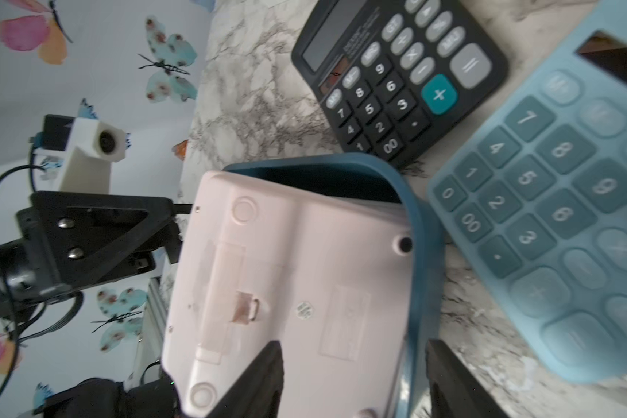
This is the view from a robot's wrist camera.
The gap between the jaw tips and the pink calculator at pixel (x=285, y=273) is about 4.9 centimeters.
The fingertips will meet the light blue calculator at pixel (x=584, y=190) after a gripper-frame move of 10.2 centimeters to the right, 5.0 centimeters up and 3.8 centimeters forward.
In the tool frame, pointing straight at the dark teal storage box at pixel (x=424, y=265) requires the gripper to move up.
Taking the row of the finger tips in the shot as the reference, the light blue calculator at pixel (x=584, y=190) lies above it.
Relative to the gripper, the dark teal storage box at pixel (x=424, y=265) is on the right.
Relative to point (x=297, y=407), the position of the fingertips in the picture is higher.
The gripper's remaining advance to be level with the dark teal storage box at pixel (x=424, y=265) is 2.1 centimeters.
